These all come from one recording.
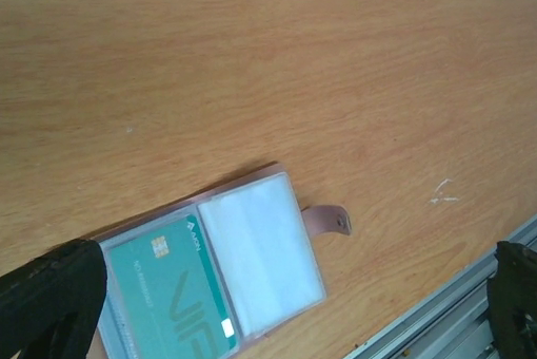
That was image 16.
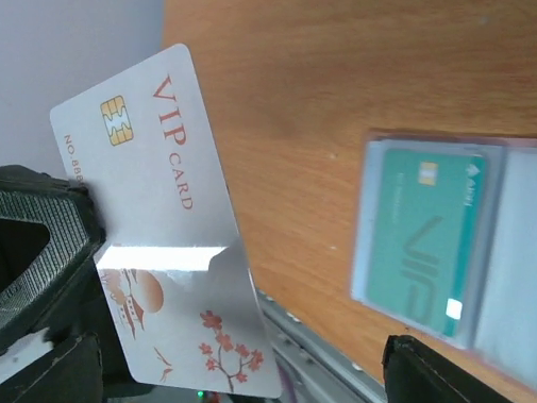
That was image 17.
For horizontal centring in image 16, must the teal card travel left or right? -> right
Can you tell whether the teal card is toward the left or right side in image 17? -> right
